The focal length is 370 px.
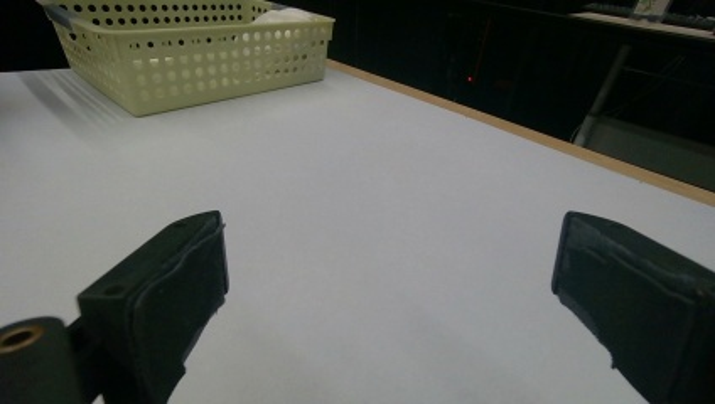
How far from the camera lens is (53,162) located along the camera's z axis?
0.939 ft

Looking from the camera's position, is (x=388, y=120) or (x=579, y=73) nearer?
(x=388, y=120)

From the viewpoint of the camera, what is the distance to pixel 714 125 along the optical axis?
134.9 cm

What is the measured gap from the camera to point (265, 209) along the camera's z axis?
258 millimetres

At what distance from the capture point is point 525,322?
199mm

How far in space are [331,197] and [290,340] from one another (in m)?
0.127

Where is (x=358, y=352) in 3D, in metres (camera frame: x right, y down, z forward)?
(0.001, 0.071, 0.172)

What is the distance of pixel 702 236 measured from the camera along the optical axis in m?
0.293

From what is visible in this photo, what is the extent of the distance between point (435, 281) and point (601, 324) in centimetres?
13.9

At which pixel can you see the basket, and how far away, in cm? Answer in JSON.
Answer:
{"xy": [189, 53], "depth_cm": 37.6}

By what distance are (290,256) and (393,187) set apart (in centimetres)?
11.6

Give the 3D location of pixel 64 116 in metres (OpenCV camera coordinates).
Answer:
(-0.284, -0.083, 0.354)

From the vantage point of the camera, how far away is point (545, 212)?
11.55 inches

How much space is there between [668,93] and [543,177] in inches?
58.01

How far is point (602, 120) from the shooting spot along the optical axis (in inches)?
57.99

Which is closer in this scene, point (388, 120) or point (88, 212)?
point (88, 212)

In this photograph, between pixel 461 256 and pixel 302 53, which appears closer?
pixel 461 256

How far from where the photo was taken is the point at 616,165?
438mm
